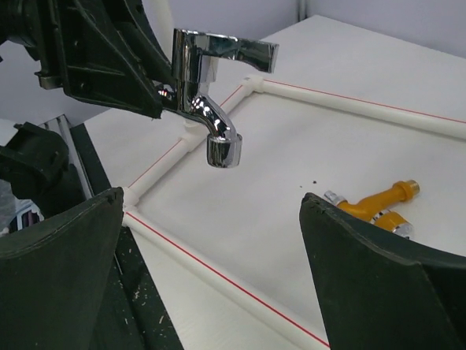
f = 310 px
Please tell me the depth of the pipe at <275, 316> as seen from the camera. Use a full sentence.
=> The distance between the lens and the pipe at <275, 316> is 31.5cm.
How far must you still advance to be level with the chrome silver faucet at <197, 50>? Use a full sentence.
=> Along the gripper's pointing direction, the chrome silver faucet at <197, 50> lies ahead of the fingertips by 7.8cm.
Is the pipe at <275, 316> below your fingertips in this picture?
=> Yes.
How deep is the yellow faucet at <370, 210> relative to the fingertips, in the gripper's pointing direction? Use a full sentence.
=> The along-axis distance from the fingertips to the yellow faucet at <370, 210> works out to 11.4cm.
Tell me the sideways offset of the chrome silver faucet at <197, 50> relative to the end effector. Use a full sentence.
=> Laterally, the chrome silver faucet at <197, 50> lies away from the gripper tips by 0.8cm to the left.
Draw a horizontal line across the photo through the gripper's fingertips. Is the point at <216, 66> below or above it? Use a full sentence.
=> In the photo, the point at <216, 66> is above the gripper's fingertips.
